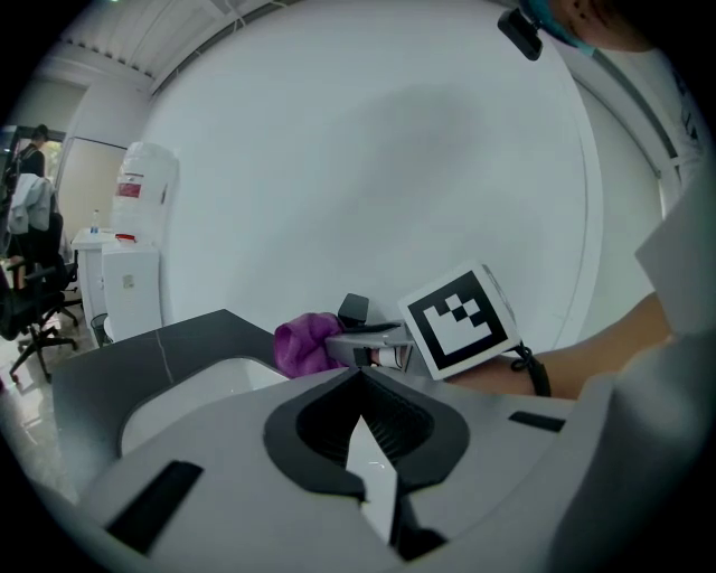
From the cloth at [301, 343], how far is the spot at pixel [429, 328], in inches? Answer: Just about 5.5in.
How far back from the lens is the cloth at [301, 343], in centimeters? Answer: That's 18.2cm.
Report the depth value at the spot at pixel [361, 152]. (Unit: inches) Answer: About 12.1in from the camera.
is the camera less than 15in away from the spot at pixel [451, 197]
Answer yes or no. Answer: yes
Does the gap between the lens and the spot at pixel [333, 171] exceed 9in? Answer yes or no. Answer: yes
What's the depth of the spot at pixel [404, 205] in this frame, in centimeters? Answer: Roughly 30.8cm from the viewpoint.
